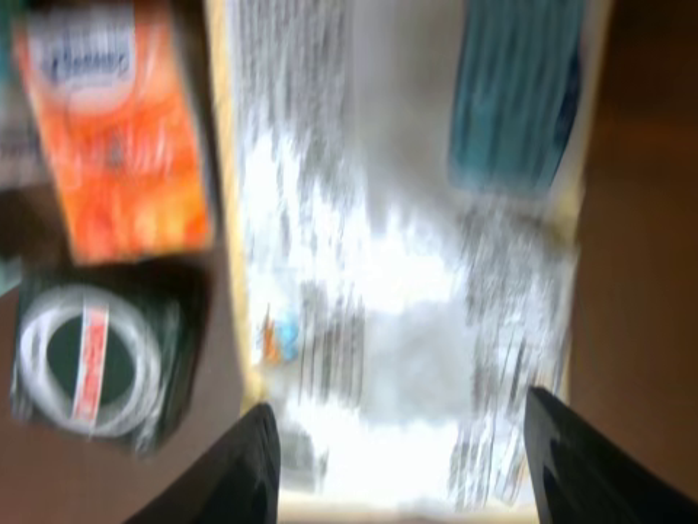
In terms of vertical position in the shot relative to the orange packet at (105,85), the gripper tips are further down.
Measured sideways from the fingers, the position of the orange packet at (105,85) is 9 cm left.
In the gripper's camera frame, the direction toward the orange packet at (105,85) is up.
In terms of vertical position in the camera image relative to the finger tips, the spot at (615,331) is further up.
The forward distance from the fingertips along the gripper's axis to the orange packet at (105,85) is 8 cm.
